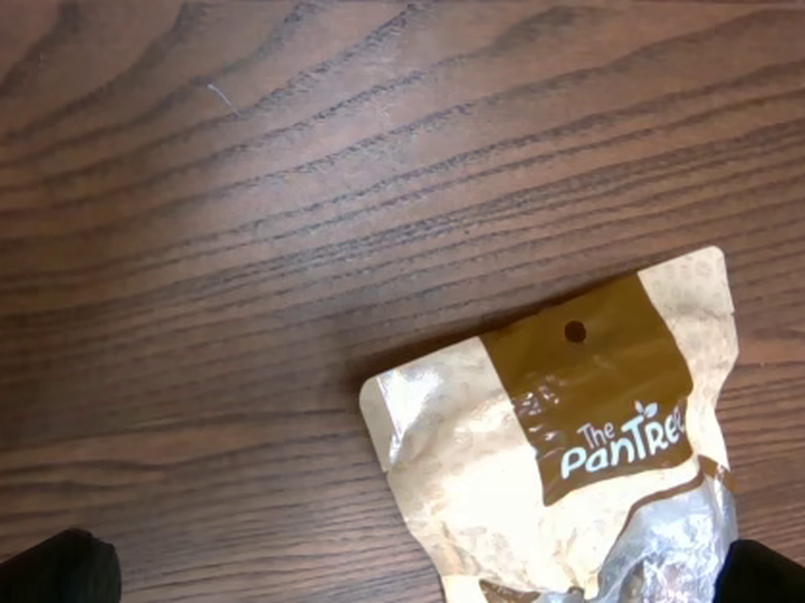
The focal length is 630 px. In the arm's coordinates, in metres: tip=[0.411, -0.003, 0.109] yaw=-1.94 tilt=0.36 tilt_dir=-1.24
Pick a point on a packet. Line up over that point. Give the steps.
Packet: at (546, 433)
Spot straight below the gripper: (308, 372)
Gap right in the picture ≈ 0.068 m
Gap up in the picture ≈ -0.015 m
Picture right, in the arm's axes = (cos(yaw), sin(yaw)) = (cos(-1.94), sin(-1.94)) = (-0.361, -0.933)
Picture up, in the arm's axes = (-sin(yaw), cos(yaw)) = (0.933, -0.361)
Move = gap right * picture right + gap up * picture up = 0.068 * (-0.361, -0.933) + (-0.015) * (0.933, -0.361) = (-0.039, -0.058) m
New position = tip + move = (0.411, -0.003) + (-0.039, -0.058) = (0.372, -0.061) m
Length of the move = sqrt((-0.039)^2 + (-0.058)^2) = 0.070 m
Lined up to begin with (within 0.02 m)? 0.070 >= 0.02, so no
